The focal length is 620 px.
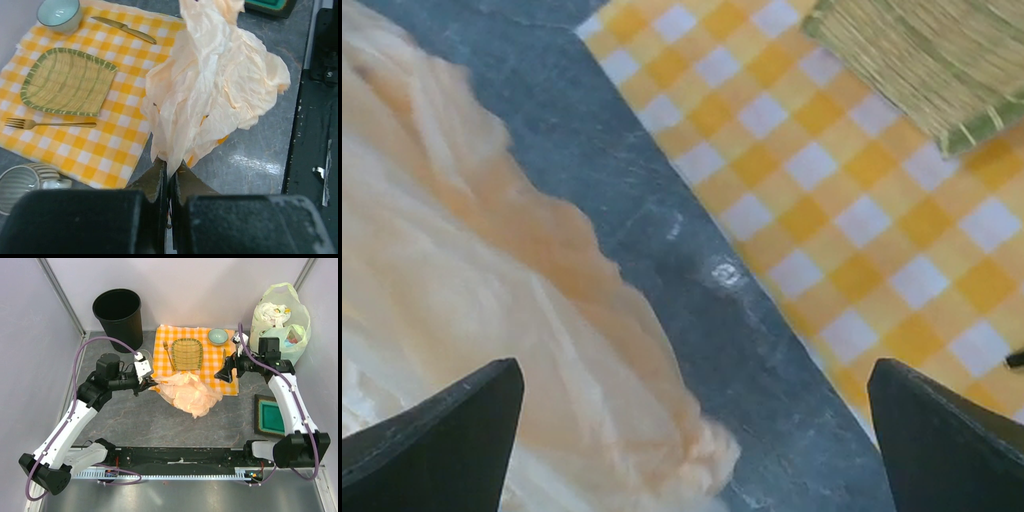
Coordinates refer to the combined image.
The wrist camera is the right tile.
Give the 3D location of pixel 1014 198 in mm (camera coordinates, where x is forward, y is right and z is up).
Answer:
(352, 191, 33)

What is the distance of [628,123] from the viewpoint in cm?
45.2

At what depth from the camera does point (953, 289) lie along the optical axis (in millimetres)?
351

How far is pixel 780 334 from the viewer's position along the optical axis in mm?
380

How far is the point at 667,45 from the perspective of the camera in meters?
0.451

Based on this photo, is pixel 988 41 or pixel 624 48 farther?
pixel 624 48

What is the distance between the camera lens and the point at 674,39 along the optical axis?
1.478 feet

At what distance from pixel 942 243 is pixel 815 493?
16.4cm

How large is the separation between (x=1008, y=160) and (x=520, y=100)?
347mm

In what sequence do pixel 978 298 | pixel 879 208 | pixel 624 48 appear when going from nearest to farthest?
1. pixel 978 298
2. pixel 879 208
3. pixel 624 48

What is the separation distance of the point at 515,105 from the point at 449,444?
416 mm

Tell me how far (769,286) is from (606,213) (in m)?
0.130

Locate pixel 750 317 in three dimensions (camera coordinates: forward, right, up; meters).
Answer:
(0.389, 0.043, -0.039)

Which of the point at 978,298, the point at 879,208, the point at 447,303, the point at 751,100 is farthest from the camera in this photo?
the point at 751,100

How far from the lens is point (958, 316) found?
0.346 metres

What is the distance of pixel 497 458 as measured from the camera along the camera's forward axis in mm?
134

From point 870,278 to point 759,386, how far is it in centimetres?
9.3

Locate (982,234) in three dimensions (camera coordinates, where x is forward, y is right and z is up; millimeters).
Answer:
(353, 173, 12)

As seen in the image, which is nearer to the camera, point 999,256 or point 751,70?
point 999,256

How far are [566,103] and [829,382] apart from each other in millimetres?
280

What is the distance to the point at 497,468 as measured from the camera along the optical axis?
13.4 centimetres

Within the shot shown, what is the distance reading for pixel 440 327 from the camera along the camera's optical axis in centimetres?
21.0

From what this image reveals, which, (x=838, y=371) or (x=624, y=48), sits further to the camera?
(x=624, y=48)
